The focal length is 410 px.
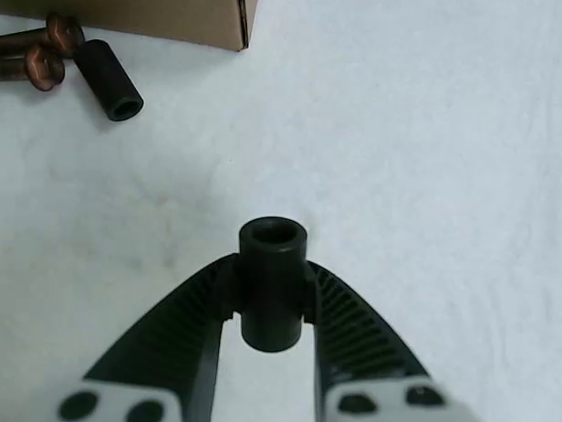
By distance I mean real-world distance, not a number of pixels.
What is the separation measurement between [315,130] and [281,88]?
28mm

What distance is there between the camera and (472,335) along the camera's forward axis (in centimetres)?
18.6

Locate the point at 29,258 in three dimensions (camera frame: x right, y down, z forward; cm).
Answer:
(-11.5, 2.2, 19.1)

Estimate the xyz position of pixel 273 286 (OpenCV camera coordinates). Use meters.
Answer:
(-0.002, 0.022, 0.121)

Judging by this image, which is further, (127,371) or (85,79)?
(85,79)

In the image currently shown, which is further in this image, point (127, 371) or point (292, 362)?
point (292, 362)

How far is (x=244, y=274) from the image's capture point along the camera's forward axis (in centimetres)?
12.4

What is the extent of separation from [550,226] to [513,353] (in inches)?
2.45

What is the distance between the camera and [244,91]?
20.7cm

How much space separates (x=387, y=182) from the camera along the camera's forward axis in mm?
199

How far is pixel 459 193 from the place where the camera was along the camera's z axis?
198mm

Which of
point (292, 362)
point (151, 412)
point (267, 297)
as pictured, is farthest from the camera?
point (292, 362)

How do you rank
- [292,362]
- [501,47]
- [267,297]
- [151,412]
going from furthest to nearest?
[501,47]
[292,362]
[267,297]
[151,412]

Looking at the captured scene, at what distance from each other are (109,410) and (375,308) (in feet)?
0.452

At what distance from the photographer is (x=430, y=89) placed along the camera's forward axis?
8.21 inches

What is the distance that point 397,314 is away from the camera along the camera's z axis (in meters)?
0.187

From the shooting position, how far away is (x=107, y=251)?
19.2 cm

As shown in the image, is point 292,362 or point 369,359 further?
point 292,362

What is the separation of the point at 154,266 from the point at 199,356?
11.0cm

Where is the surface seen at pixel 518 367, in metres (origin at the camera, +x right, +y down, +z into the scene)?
(0.106, 0.070, 0.183)

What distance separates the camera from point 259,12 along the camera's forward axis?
0.216 meters

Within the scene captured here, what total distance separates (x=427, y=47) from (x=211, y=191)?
134mm

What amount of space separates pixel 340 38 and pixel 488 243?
0.126 meters
